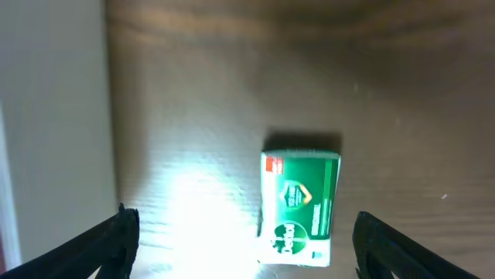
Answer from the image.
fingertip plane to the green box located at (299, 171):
78 millimetres
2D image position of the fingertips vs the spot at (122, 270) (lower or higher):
higher
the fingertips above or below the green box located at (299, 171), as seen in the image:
below
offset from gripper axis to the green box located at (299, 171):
37 millimetres to the right, 22 millimetres down
